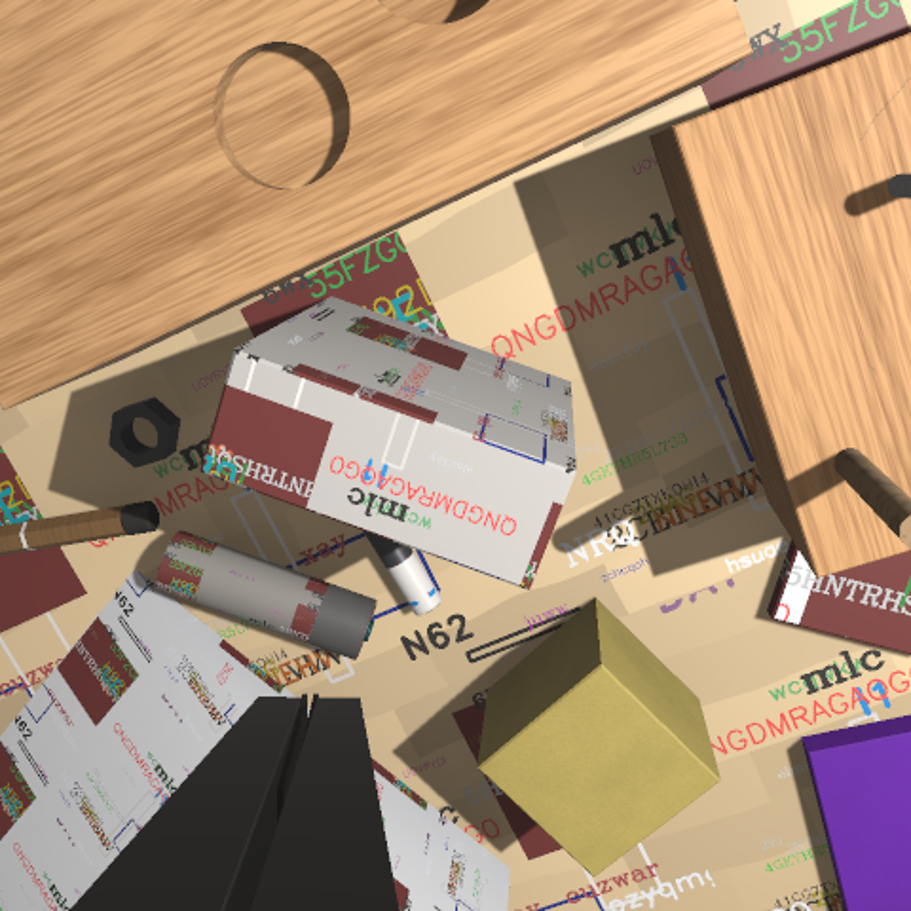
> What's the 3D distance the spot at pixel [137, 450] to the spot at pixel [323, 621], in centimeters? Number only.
8
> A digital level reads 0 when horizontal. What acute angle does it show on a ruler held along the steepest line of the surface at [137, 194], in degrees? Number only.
0
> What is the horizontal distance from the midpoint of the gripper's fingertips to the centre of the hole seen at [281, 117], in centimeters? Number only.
9
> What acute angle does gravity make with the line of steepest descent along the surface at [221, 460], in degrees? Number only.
90
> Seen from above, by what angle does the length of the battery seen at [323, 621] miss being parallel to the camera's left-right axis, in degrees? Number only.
19
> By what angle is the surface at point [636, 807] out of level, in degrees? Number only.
0
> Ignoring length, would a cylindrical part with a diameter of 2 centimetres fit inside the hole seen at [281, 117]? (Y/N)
Y.
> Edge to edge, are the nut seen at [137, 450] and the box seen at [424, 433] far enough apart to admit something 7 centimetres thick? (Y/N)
N.
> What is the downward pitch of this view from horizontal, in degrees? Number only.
74
